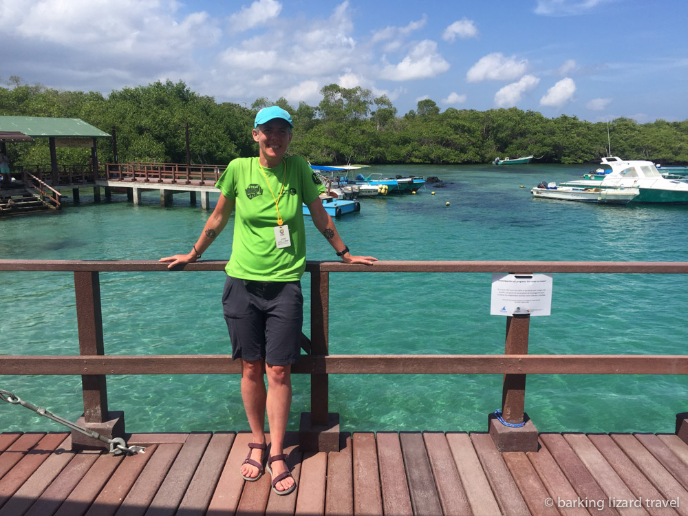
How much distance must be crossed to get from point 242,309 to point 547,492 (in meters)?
1.92

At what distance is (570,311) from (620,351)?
217cm

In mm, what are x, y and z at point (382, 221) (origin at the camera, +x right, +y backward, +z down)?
(2187, -29797, -2071)

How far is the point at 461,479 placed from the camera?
297 centimetres

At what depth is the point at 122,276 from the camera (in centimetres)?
1614

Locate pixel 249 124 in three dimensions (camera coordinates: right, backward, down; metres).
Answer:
(-11.80, -66.06, -16.61)

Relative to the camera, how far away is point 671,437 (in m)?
3.46

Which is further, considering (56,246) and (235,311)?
(56,246)

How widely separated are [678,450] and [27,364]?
13.1ft

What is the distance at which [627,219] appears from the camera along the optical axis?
31688 millimetres

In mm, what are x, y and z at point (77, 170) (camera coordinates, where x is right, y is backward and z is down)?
(-16850, -33469, -5544)

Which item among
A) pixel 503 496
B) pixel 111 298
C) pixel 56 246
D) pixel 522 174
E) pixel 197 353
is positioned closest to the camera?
pixel 503 496

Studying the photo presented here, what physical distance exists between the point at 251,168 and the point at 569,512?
2427 millimetres

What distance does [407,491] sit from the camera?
9.37 ft

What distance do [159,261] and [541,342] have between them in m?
9.25

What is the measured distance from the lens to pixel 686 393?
8.44 meters

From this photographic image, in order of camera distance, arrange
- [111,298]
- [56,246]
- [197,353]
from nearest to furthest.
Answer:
[197,353] < [111,298] < [56,246]

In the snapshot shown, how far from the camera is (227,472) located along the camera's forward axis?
9.89 ft

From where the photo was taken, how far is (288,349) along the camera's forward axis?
9.49ft

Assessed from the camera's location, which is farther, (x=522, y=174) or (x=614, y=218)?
(x=522, y=174)

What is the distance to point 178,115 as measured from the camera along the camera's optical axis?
47844mm

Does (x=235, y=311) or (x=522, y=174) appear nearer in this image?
(x=235, y=311)

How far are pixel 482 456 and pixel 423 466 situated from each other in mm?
390
